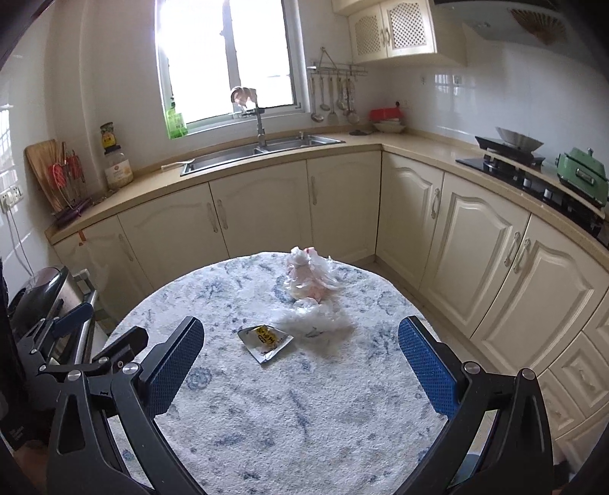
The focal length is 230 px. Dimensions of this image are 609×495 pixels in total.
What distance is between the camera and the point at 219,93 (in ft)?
3.77

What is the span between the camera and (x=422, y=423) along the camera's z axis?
17.8 centimetres

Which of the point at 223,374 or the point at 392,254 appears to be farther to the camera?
the point at 392,254

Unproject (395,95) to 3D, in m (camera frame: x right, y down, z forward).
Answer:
(0.690, -1.104, 1.305)

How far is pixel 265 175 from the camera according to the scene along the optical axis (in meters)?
0.91

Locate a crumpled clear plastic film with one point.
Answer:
[316,322]

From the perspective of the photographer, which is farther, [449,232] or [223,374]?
[449,232]

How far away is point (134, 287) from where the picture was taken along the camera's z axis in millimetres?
910

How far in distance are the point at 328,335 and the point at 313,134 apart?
1364mm

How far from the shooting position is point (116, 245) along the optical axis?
0.78 m

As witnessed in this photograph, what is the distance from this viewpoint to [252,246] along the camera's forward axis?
104.7 centimetres

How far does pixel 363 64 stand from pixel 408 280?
143.0cm

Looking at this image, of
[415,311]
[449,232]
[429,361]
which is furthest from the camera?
[449,232]

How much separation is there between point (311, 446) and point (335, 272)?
28.4 cm

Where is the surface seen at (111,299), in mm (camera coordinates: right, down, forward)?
(-937, 249, 874)

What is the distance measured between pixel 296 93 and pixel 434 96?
0.89 meters

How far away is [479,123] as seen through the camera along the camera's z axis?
0.84 metres

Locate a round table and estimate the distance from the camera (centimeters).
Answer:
[305,419], 20.7 centimeters

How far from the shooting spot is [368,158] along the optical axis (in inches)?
40.66
